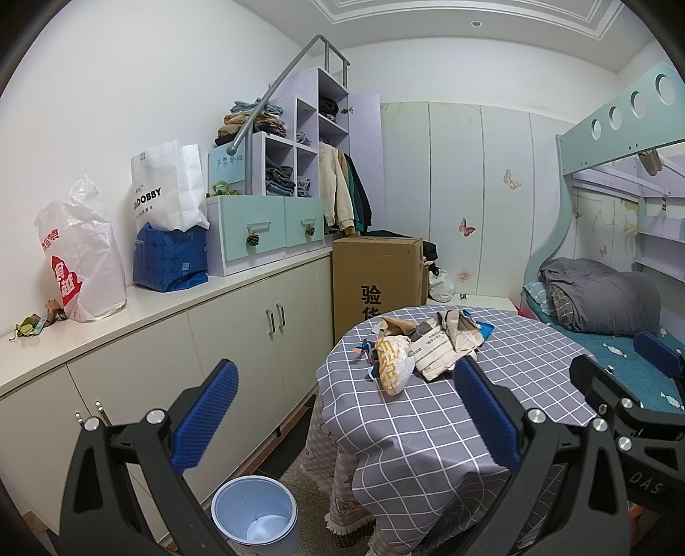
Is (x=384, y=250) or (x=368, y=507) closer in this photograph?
(x=368, y=507)

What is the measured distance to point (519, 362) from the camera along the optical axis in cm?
41.5

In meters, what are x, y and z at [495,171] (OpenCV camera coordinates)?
(1.082, -0.815, 1.532)

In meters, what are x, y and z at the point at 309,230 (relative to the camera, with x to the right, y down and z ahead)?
(-0.179, -0.288, 1.342)

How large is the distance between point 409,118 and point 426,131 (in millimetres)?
165

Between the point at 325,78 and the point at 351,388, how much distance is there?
1.821 meters

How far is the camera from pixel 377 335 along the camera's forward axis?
57.4cm

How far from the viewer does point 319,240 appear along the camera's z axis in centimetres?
146.3

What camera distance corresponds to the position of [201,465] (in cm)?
62.7

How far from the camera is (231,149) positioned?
0.856 metres

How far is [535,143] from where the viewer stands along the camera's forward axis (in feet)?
4.374

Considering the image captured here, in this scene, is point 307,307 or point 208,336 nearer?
point 208,336

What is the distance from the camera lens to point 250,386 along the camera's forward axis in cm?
88.6

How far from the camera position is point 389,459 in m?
0.272

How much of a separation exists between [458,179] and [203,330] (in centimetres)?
180.6

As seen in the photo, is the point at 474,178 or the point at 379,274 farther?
the point at 474,178

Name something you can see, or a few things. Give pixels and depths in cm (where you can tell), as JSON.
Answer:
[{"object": "smooth pale countertop", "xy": [141, 308], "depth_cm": 56.0}, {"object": "crinkled white plastic bag", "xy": [81, 257]}, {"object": "blue patterned bag", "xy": [171, 261], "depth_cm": 71.1}, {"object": "stiff white paper bag", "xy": [167, 188], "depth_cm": 66.6}, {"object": "brown corrugated cardboard box", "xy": [377, 274], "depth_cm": 132.3}, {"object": "round light-blue plastic bin", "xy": [255, 516]}]

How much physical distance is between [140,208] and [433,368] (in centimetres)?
97.2
